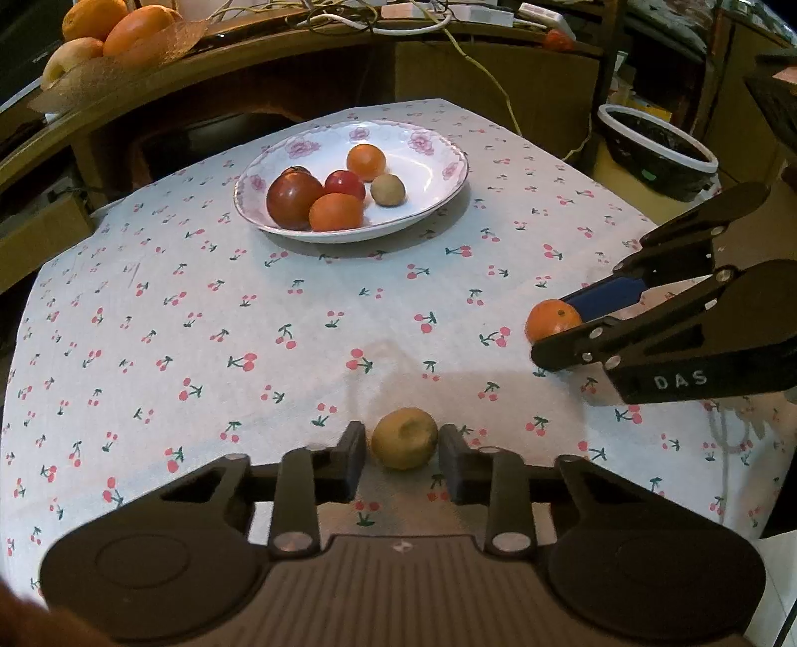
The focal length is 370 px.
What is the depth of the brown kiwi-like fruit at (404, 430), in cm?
15.0
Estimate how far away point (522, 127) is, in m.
0.52
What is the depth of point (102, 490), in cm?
14.0
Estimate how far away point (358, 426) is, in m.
0.14
